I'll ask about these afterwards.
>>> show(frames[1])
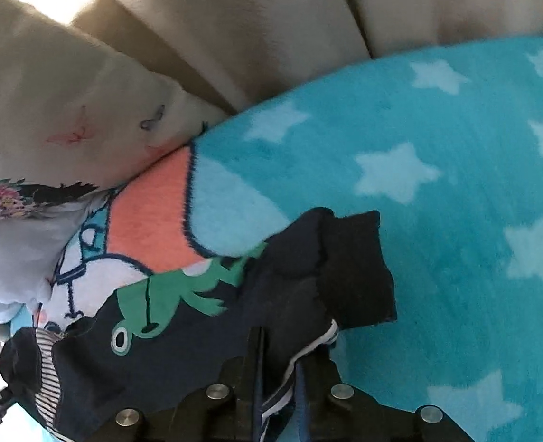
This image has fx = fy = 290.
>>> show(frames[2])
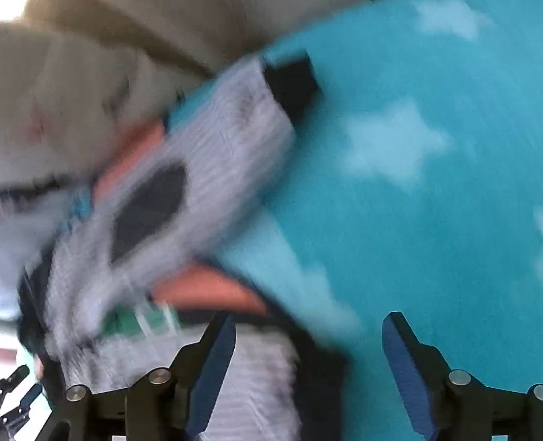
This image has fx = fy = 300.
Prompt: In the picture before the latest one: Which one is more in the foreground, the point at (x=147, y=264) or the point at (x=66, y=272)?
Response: point at (x=147, y=264)

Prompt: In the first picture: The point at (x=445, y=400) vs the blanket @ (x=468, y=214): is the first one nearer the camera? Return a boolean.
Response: True

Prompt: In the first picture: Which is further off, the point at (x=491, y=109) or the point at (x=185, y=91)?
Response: point at (x=185, y=91)

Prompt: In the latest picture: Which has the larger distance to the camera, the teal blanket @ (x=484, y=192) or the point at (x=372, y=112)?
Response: point at (x=372, y=112)

